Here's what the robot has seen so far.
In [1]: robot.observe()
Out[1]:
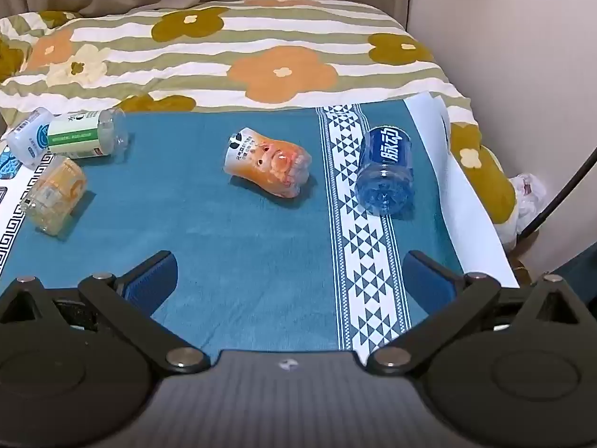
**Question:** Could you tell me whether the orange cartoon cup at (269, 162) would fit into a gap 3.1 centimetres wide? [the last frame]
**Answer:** No

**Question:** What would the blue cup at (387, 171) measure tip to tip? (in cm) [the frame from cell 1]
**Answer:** 10.5

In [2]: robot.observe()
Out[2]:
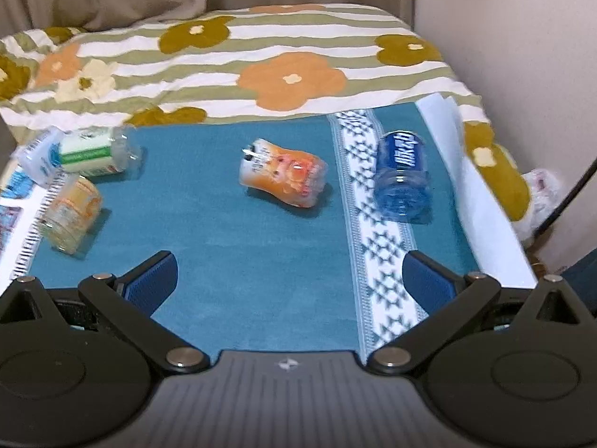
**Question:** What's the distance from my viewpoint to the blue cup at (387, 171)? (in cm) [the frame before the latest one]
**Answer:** 35.5

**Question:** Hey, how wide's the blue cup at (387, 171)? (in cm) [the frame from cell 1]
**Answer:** 5.8

